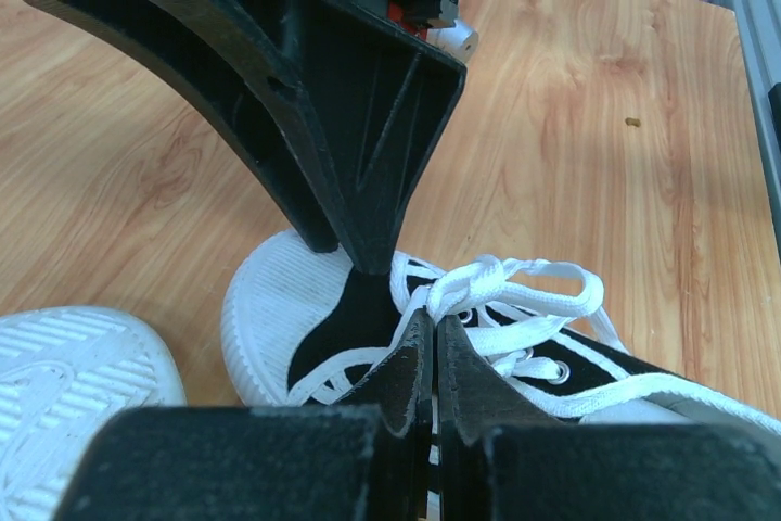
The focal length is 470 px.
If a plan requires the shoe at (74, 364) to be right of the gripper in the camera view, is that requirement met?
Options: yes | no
no
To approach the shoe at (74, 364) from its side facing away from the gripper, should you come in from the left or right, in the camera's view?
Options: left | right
left
